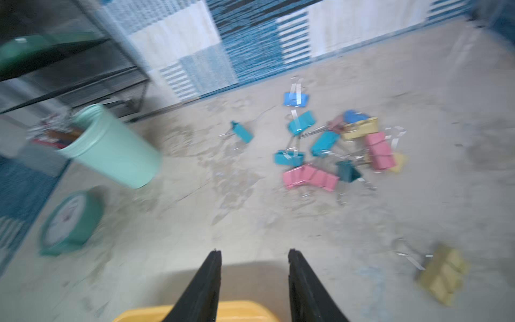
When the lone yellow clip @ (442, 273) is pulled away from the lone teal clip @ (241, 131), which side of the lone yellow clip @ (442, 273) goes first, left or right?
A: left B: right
B
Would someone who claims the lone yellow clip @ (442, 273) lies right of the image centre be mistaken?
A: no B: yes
A
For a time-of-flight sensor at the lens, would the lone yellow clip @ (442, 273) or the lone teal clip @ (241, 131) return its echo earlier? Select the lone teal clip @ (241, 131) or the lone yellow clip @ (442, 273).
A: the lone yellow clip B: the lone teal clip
A
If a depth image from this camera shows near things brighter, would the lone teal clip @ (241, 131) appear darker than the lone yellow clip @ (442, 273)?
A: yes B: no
A
